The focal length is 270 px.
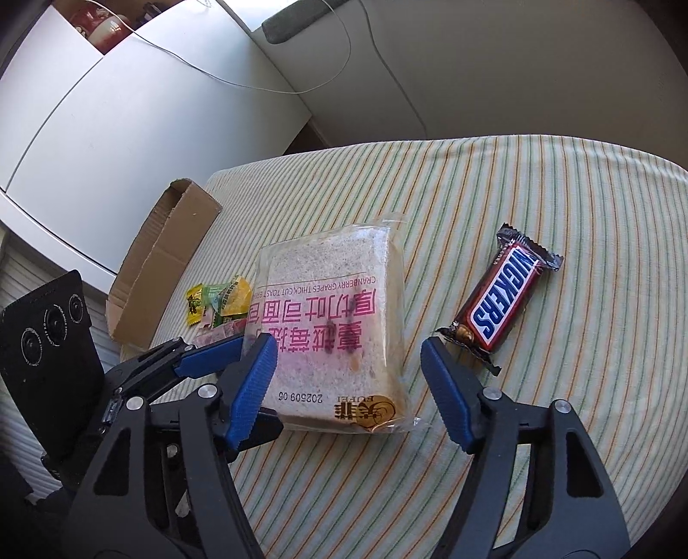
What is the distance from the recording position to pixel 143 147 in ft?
1.139

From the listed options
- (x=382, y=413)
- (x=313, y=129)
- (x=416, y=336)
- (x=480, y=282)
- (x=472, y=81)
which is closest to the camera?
(x=382, y=413)

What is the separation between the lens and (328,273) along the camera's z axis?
5.36 inches

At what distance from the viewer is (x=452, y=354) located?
125mm

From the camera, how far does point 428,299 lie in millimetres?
146

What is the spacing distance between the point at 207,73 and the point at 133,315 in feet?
1.658

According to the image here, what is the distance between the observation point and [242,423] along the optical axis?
7.0cm

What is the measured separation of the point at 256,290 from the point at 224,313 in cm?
8.4

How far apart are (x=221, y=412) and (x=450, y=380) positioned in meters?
0.077

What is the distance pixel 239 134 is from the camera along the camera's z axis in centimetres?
51.1

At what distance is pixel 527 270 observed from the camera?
105mm

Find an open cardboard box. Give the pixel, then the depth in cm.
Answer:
[159,262], 28.3 cm

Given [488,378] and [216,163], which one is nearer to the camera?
[488,378]

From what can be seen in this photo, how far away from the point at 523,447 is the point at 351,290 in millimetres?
118

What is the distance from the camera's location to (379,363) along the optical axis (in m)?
0.105

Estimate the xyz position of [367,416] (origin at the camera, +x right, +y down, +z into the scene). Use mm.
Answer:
(9, 59, 96)

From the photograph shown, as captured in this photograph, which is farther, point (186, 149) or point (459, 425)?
point (186, 149)

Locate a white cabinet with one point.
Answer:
[108, 142]

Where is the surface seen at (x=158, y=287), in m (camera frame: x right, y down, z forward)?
(-0.249, 0.020, 0.289)
